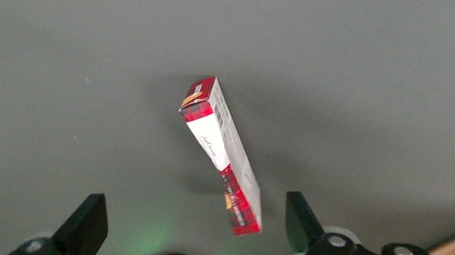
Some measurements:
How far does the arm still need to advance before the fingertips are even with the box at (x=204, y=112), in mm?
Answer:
About 219 mm, forward only.
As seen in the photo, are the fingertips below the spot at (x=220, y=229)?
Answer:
No.
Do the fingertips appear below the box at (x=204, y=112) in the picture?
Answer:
Yes.
